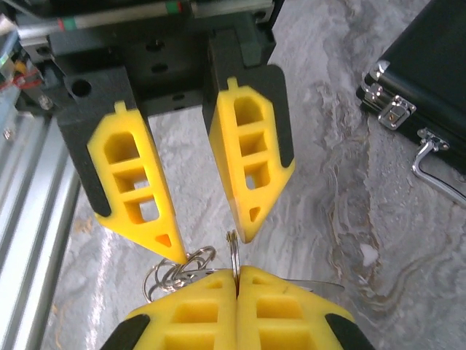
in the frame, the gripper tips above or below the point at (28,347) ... above
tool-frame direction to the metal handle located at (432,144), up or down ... down
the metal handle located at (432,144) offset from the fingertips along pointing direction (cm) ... 22
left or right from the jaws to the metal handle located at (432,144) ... right
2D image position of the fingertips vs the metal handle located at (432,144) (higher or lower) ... lower
